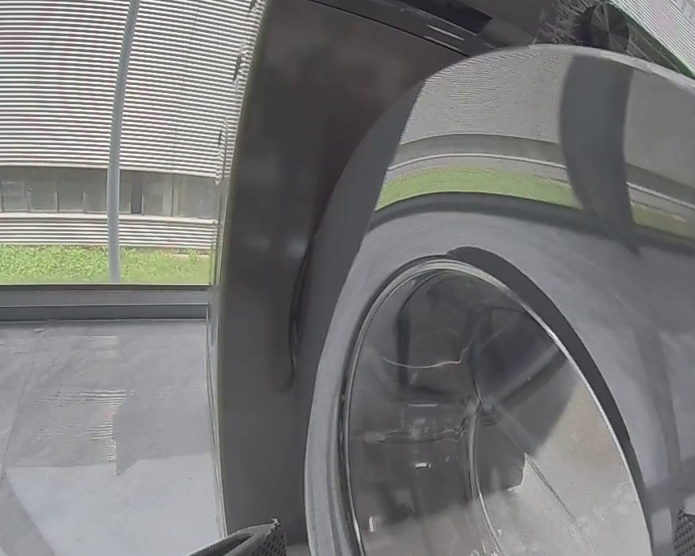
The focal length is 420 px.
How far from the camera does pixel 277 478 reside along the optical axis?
505 mm

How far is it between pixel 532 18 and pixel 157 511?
2.733 ft

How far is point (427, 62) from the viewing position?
1.038 ft

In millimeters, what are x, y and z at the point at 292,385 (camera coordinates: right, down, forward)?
(-60, 111, 438)

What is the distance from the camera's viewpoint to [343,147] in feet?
1.110

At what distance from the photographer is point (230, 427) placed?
44.2 centimetres

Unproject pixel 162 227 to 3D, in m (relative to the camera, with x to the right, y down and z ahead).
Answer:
(-0.484, -0.134, 1.091)

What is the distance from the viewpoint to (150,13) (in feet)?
2.757

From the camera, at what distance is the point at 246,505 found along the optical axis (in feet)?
1.692

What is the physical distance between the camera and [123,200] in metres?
1.030

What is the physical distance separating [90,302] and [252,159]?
939 millimetres

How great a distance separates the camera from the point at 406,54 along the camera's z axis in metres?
0.309

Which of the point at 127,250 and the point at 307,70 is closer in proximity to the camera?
the point at 307,70

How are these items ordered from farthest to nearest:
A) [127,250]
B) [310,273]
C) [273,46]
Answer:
1. [127,250]
2. [310,273]
3. [273,46]

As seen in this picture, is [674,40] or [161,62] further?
[674,40]

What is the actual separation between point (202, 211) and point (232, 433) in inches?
30.64

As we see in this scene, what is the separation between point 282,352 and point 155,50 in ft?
2.754
